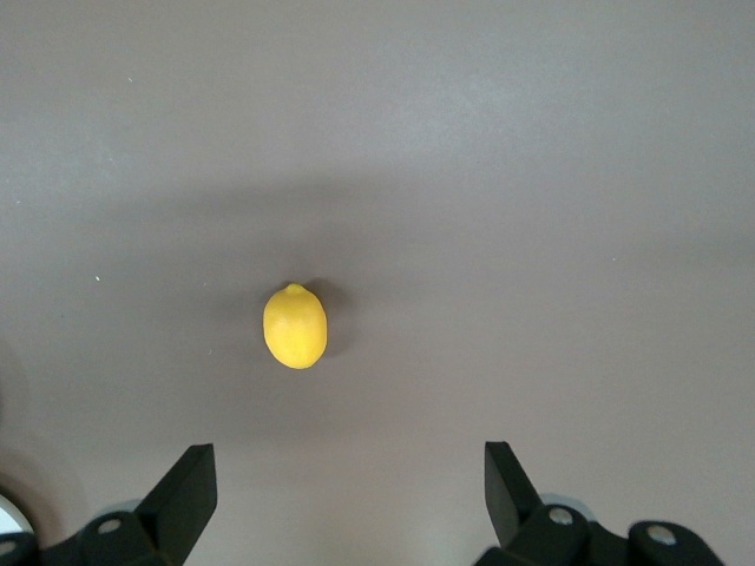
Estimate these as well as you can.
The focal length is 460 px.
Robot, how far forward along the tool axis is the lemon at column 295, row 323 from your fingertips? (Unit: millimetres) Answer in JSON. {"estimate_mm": 290}
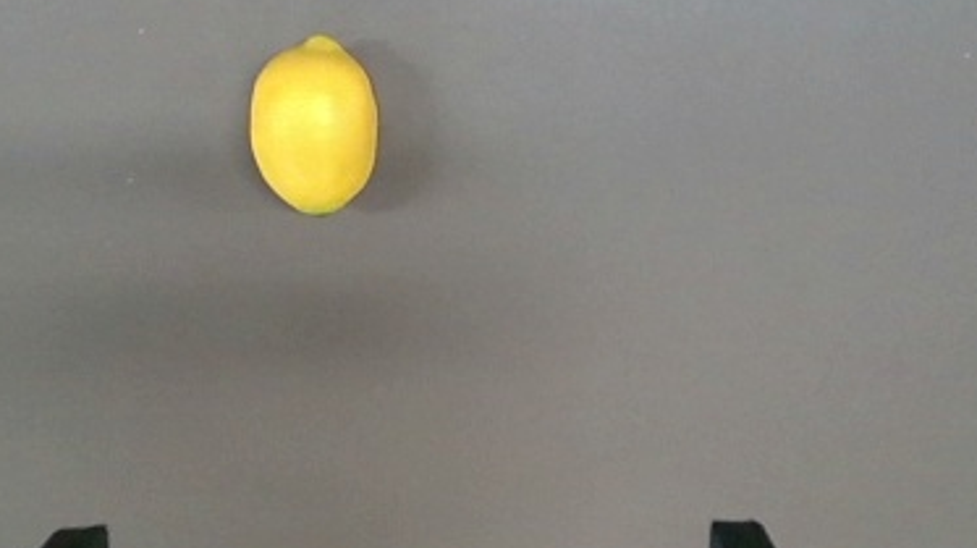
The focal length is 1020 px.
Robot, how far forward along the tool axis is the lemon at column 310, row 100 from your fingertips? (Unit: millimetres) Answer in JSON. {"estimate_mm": 340}
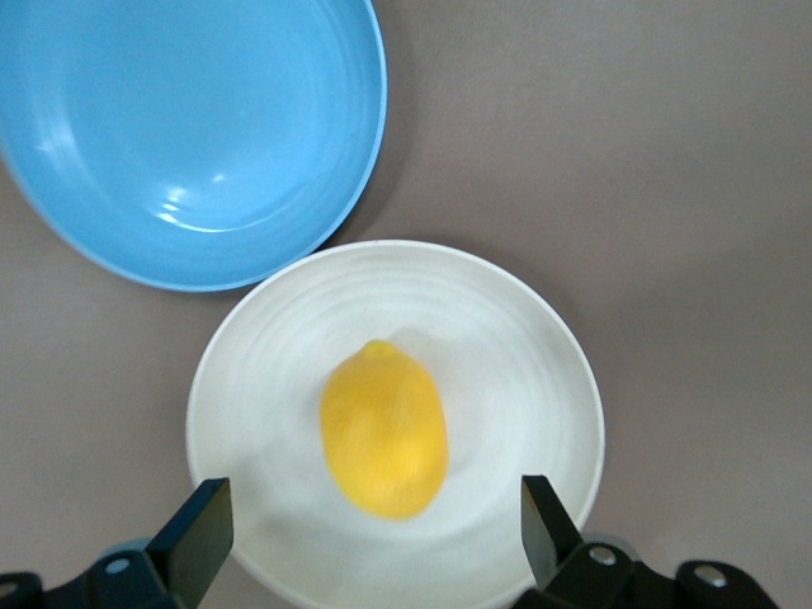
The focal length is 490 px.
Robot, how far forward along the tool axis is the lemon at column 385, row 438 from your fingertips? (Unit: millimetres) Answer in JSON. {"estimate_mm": 54}
